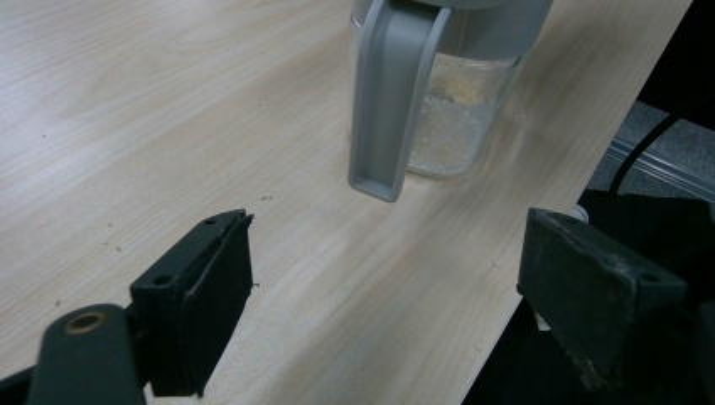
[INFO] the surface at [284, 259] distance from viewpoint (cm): 15.9
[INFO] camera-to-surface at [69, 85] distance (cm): 21.9
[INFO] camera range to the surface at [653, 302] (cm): 6.1
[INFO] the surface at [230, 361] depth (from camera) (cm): 13.3
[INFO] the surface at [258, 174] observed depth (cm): 18.6
